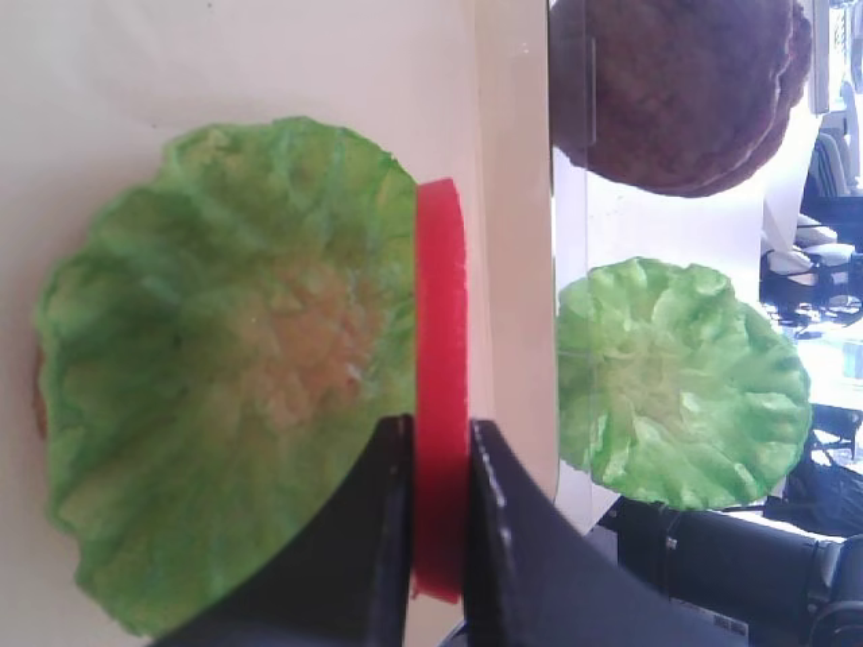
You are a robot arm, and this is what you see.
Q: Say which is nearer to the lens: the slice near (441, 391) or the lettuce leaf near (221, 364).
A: the slice
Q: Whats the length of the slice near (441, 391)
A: approx. 7 cm
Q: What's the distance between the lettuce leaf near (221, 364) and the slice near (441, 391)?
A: approx. 7 cm
